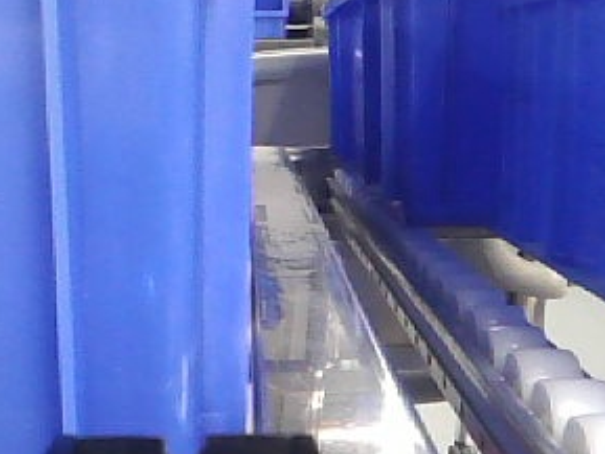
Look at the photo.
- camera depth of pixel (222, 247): 215 mm
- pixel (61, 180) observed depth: 179 mm
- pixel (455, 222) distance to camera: 670 mm
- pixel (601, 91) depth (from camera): 438 mm
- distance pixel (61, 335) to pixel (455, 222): 494 mm
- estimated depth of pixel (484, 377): 456 mm
